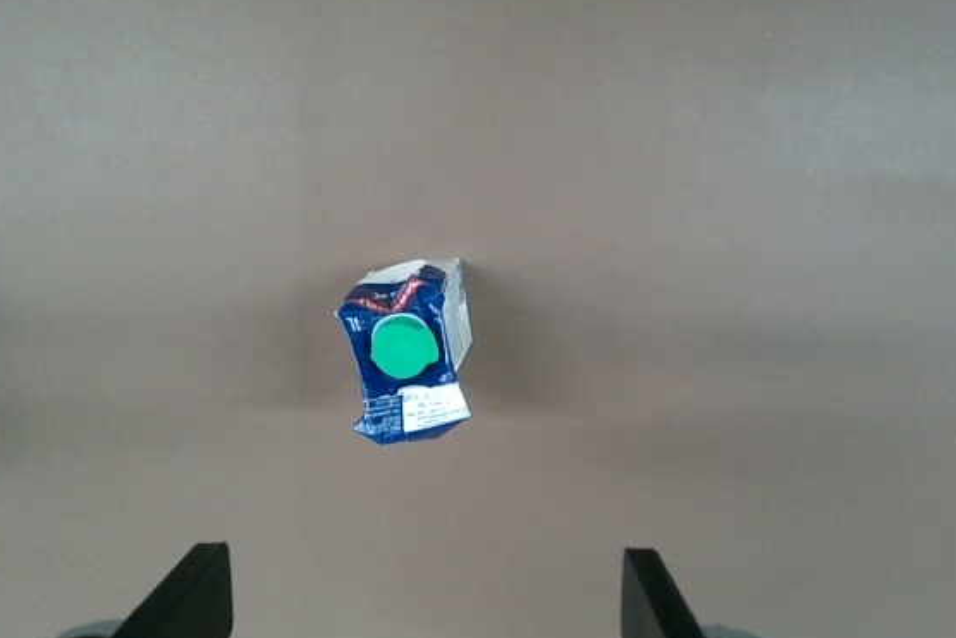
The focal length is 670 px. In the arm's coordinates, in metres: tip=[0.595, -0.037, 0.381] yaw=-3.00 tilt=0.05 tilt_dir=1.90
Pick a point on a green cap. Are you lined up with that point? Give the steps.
Green cap: pixel (406, 346)
Spot straight below the gripper: (449, 380)
Gap right in the image: about -0.022 m
Gap up in the image: about 0.018 m
Image right, in the arm's axes = (cos(yaw), sin(yaw)) = (cos(-3.00), sin(-3.00)) = (-0.990, -0.141)
Image up, in the arm's axes = (-sin(yaw), cos(yaw)) = (0.141, -0.990)
Move = gap right * image right + gap up * image up = -0.022 * (-0.990, -0.141) + 0.018 * (0.141, -0.990) = (0.024, -0.015) m
Target = tip + move = (0.595, -0.037) + (0.024, -0.015) = (0.619, -0.052) m
Length of the move = sqrt(0.024^2 + (-0.015)^2) = 0.028 m
Lined up (within 0.02 m)? 0.028 >= 0.02, so no
